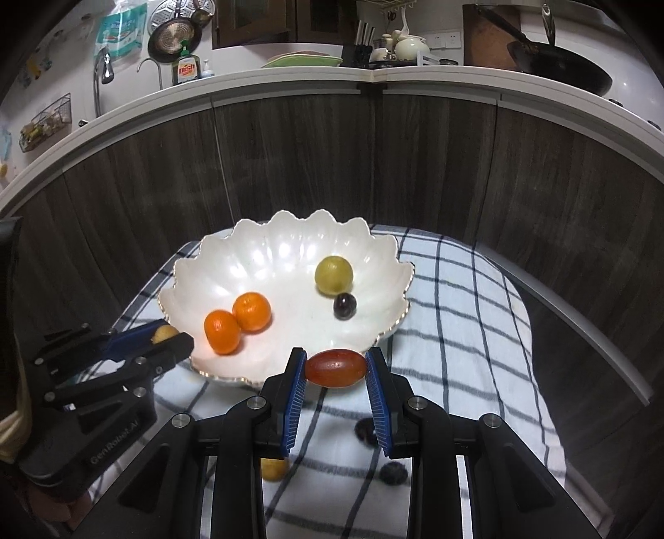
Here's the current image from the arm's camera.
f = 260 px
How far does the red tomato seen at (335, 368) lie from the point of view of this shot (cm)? 11.1
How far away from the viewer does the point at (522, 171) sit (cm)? 34.3
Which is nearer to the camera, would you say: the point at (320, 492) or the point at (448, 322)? point at (320, 492)
